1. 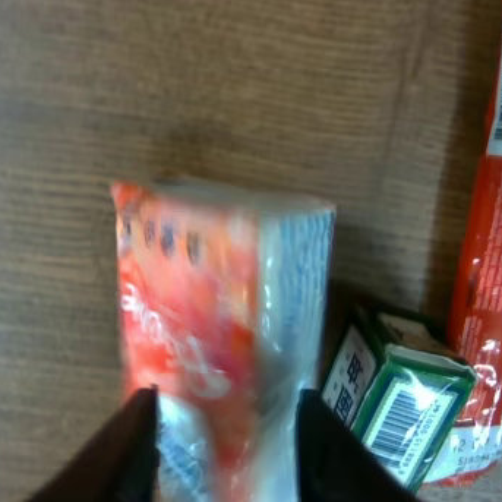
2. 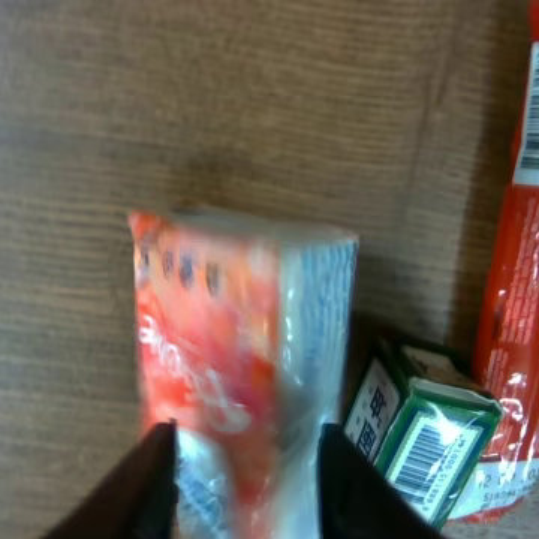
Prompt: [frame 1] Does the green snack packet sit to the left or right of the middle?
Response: right

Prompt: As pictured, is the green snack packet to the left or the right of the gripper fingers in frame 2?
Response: right

